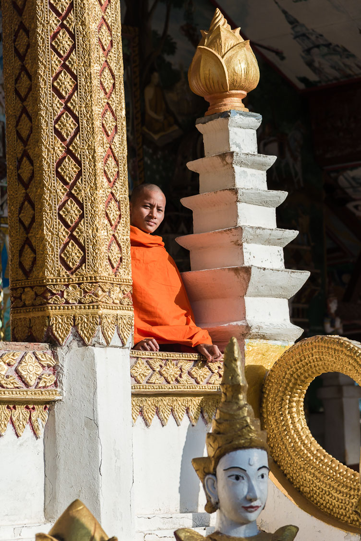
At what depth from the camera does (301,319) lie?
20.5 m

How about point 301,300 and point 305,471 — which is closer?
point 305,471

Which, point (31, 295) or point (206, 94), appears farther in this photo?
point (206, 94)

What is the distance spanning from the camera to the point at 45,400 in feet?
21.6

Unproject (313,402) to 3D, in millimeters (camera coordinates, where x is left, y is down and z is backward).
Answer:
(-1628, 1625, -20829)

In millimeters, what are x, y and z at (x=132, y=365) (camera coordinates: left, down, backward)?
(202, 397, -7125)

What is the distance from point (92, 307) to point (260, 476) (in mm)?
1737

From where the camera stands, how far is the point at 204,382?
25.4ft

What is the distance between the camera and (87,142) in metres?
6.94

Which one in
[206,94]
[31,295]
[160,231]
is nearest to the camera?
[31,295]

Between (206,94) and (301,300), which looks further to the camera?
(301,300)

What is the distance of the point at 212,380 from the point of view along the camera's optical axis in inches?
308

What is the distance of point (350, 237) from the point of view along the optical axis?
2251 centimetres

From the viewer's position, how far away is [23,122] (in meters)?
7.07

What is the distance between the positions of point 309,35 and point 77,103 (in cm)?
1148

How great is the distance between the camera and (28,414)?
652 cm

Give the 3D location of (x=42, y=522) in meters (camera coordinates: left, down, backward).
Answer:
(0.52, 0.95, -6.43)

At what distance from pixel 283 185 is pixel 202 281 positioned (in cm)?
1186

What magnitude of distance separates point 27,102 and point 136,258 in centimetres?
136

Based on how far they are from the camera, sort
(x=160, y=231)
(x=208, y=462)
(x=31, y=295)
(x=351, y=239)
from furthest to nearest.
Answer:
(x=351, y=239)
(x=160, y=231)
(x=31, y=295)
(x=208, y=462)

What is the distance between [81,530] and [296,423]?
3.14 meters

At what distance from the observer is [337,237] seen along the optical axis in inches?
887

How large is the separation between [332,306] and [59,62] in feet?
46.6
